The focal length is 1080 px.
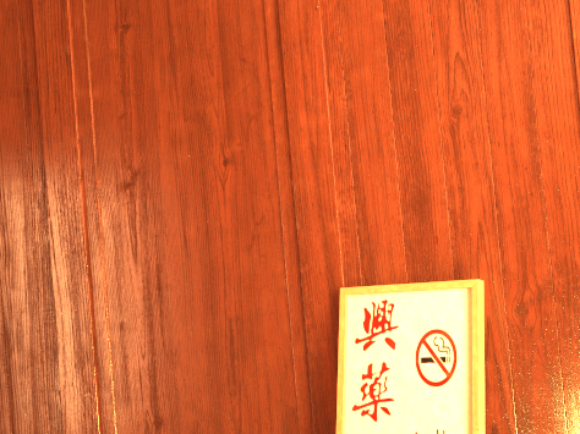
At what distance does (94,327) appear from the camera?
130 inches

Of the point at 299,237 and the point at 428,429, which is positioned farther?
the point at 299,237

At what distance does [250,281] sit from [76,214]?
1.94 feet

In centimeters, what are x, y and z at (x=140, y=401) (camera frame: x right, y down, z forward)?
(-42, 52, 325)

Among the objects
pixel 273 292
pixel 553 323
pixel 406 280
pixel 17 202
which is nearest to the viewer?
pixel 553 323

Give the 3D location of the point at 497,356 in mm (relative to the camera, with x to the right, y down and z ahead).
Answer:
(526, 358, 2745)

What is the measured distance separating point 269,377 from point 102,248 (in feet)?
2.10

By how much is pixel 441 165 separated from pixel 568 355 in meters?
0.58

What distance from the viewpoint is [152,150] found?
10.5ft

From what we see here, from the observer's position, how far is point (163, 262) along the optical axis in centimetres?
320

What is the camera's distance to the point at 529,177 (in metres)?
2.69

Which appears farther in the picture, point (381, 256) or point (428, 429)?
point (381, 256)

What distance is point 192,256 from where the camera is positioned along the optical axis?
10.3 ft

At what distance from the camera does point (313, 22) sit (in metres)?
2.93

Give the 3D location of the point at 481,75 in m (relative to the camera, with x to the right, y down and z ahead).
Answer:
(0.49, -0.36, 2.73)

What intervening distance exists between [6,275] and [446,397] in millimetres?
1455

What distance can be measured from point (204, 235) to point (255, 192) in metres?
0.20

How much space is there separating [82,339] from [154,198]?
0.47 m

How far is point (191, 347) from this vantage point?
316cm

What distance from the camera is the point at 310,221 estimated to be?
9.72 feet

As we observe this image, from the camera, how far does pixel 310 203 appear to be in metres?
2.96

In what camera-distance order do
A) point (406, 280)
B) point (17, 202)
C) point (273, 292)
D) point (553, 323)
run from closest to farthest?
point (553, 323) < point (406, 280) < point (273, 292) < point (17, 202)

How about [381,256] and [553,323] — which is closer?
[553,323]
